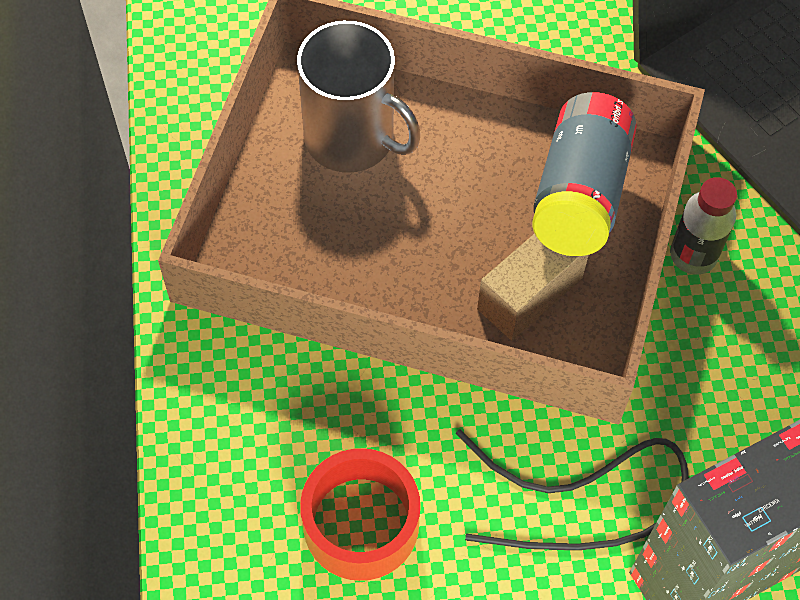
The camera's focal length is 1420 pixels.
Q1. Q: distance between the jar at (x=584, y=174) and the spot at pixel (x=463, y=353)? Use inches. Just the number.
A1. 6.9

Q2. Q: distance between the box at (x=527, y=285) and the spot at pixel (x=662, y=207)? Use inches. Just the number.
A2. 7.1

Q3. Q: distance between the spot at pixel (x=317, y=533) and the spot at pixel (x=336, y=159)? Use inches. Just the number.
A3. 14.1

Q4. Q: distance between the spot at pixel (x=498, y=372) and the spot at pixel (x=791, y=225)? Use inches. Just the number.
A4. 12.5

